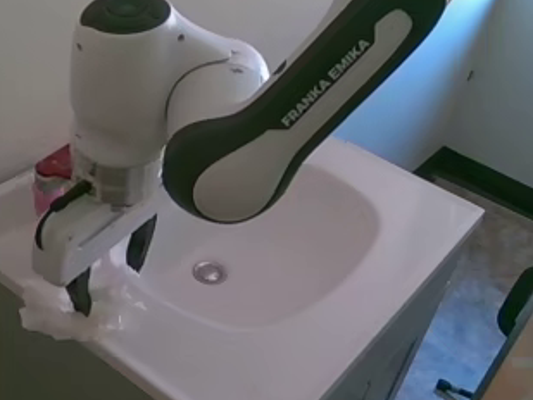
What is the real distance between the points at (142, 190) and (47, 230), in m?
0.09
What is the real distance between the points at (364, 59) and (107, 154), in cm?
24.0
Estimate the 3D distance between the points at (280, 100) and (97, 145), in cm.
18.6
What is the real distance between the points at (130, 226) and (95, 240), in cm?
5.7
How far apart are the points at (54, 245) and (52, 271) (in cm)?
3.1
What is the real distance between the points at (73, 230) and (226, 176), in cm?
17.8
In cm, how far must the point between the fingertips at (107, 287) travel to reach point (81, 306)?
5.1
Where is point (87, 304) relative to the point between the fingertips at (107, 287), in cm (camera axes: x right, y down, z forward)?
-1.3, 1.8, -4.9
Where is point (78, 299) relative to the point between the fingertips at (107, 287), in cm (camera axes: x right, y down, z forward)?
-2.2, 1.2, -5.0
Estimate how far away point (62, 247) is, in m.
0.62
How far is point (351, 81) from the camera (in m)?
0.49
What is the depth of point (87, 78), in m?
0.55
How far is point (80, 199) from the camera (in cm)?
62.4
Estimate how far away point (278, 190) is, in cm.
54.0
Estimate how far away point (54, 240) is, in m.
0.62
